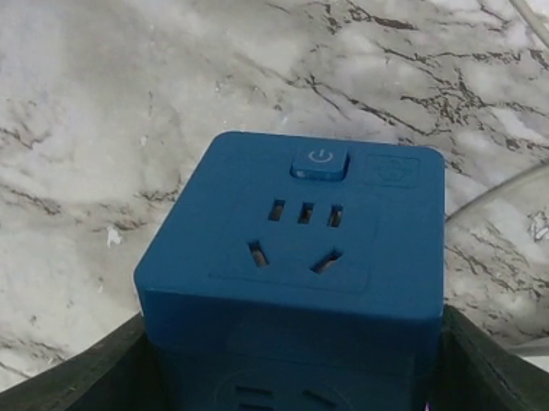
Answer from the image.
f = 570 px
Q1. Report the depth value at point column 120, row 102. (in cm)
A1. Looks like 20.9 cm.

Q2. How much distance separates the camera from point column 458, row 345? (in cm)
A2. Maybe 10.5 cm.

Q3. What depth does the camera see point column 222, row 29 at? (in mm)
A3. Looks like 190 mm.

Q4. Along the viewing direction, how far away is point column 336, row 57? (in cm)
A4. About 18.4 cm from the camera.

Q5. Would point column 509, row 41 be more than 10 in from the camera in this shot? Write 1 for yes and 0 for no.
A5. 0

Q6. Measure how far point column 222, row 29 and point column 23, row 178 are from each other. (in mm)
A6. Roughly 102 mm.

